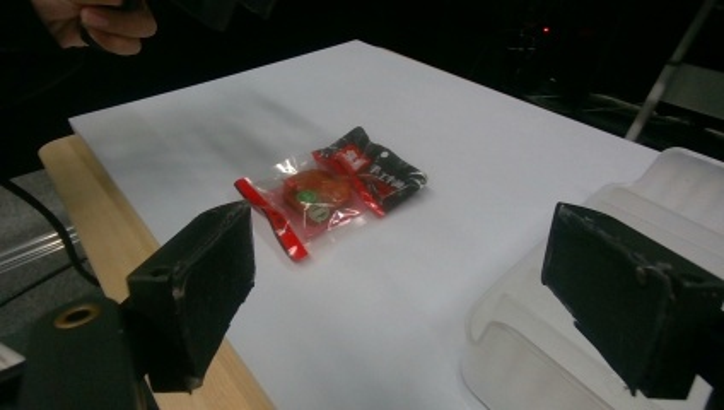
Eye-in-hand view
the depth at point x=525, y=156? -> 17.0 inches
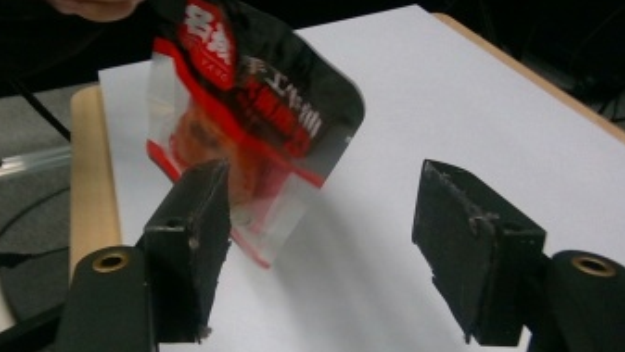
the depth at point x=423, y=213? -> 3.9 inches
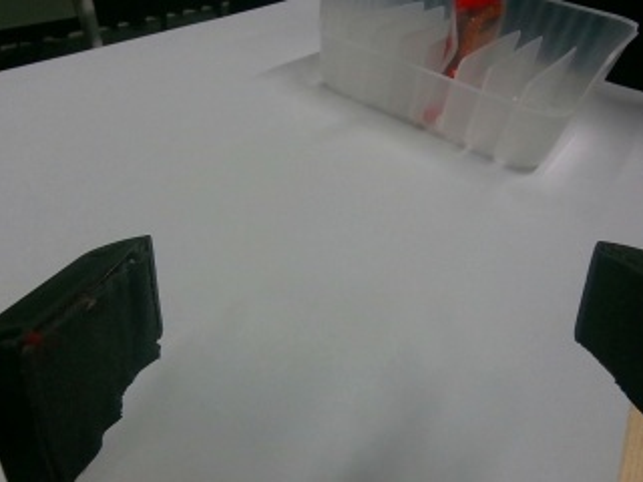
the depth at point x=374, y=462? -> 6.6 inches
